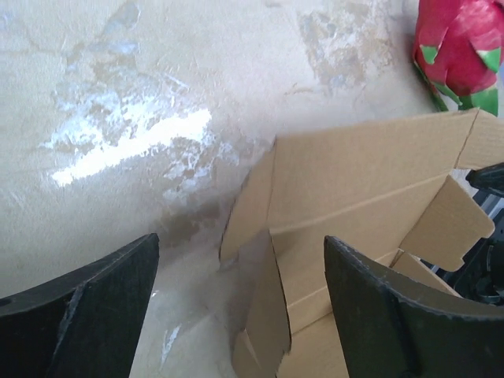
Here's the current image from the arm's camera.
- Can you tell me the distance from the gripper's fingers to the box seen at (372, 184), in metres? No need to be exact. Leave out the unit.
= 0.09
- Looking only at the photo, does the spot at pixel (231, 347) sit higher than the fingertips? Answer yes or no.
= No
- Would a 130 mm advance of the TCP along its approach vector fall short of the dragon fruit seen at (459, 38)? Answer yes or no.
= Yes
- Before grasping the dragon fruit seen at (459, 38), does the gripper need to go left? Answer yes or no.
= No
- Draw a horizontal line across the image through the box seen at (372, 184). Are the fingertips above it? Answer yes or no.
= No
